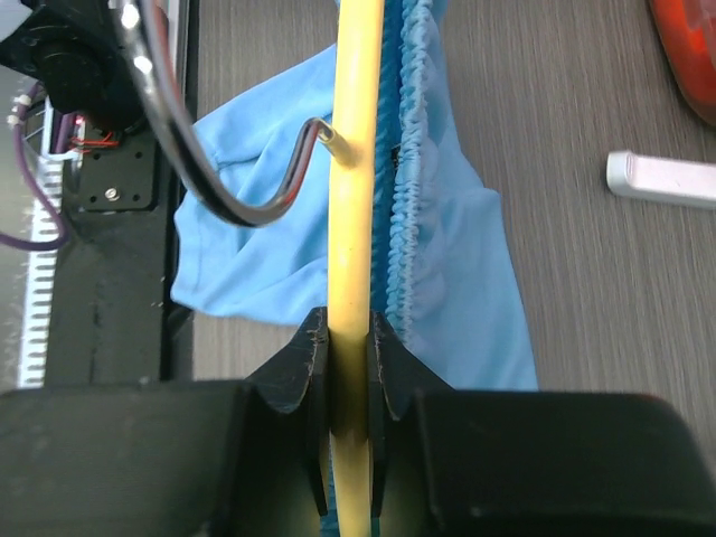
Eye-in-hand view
### Find the real distance, not the image one, between pixel 647,322 and pixel 538,310.
roughly 0.088 m

### What's the distance from my viewpoint to pixel 62,92?
Its depth is about 0.308 m.

### how far is it pixel 62,92 to pixel 100,150
Looks like 0.093 m.

### Measure how far pixel 99,45 and pixel 307,111 are from each other.
roughly 0.158 m

### Quick one: depth of pixel 423,384?
The camera is 0.084 m from pixel 423,384.

